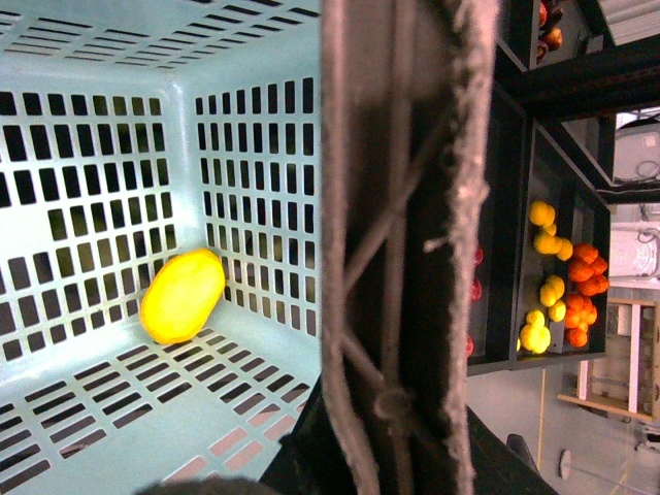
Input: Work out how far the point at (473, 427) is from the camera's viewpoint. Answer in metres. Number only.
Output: 0.064
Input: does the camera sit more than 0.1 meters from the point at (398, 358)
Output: no
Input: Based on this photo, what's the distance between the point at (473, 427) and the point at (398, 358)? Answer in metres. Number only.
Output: 0.022
